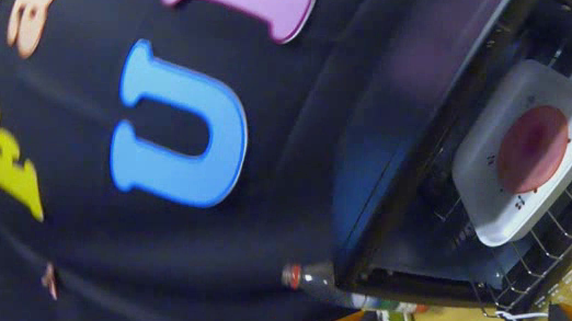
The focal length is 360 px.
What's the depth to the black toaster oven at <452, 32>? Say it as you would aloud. Eighteen centimetres
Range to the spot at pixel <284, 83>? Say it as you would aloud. Sixty centimetres
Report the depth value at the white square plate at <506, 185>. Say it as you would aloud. Twenty-two centimetres
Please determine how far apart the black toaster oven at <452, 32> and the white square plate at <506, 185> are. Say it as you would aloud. Thirteen centimetres
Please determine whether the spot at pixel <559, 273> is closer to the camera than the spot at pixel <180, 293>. Yes
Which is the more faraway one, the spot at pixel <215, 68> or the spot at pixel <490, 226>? The spot at pixel <215, 68>
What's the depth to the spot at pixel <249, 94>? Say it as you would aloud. Sixty-two centimetres
